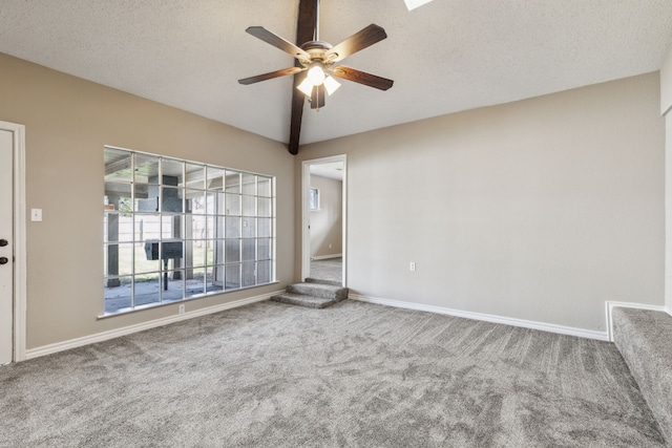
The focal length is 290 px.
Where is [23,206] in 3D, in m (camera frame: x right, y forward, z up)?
(-2.74, 2.58, 0.16)

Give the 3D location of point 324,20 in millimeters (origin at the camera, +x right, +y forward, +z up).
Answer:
(-107, 2854, 1977)

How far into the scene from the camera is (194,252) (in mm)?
3998

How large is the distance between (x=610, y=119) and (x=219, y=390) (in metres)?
4.41

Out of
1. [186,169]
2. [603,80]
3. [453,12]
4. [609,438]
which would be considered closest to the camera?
[609,438]

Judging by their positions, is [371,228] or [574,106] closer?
[574,106]

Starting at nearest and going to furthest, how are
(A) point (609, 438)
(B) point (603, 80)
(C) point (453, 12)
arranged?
(A) point (609, 438), (C) point (453, 12), (B) point (603, 80)

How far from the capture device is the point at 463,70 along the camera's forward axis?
317cm

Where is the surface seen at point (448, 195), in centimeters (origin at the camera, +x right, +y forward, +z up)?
(152, 395, 38)

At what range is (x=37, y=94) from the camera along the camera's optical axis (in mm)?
2656

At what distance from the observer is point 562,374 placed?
236 cm

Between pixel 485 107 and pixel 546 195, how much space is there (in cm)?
131

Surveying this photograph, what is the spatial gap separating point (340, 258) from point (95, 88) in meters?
6.62

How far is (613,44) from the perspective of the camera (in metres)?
2.61

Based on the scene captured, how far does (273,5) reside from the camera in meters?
2.71

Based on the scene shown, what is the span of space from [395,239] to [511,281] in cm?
156

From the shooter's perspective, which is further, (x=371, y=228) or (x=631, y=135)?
(x=371, y=228)

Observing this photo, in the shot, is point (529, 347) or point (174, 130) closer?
point (529, 347)

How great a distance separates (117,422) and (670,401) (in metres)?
3.15

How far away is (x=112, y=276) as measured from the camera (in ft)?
10.5

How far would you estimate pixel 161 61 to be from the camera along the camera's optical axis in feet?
9.63

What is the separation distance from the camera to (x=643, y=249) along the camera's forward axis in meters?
2.88

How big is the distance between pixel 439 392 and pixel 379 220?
2.73 meters
